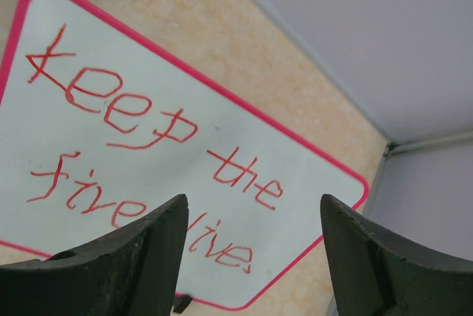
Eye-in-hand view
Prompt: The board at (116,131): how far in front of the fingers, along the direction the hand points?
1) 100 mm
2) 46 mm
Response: 1

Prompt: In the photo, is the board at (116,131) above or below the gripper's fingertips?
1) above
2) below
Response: 1

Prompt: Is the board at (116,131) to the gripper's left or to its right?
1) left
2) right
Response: 1

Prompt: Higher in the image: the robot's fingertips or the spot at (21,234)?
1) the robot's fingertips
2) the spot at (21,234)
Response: 1

